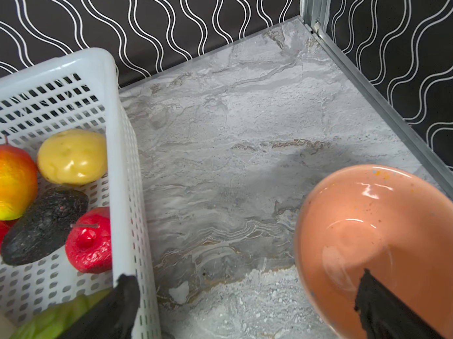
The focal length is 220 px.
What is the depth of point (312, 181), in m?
0.255
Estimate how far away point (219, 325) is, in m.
0.207
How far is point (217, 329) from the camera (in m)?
0.206
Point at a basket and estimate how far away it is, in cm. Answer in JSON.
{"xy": [60, 95], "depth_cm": 26.5}
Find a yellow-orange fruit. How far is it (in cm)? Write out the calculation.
Pixel: (6, 170)
Opposite edges: (6, 144), (6, 220)
Apparent size = 220 - 144 = 76 px
Real size ≈ 7.6 cm
Depth = focal length * real size / apparent size = 220 * 7.6 / 76 = 22.0 cm
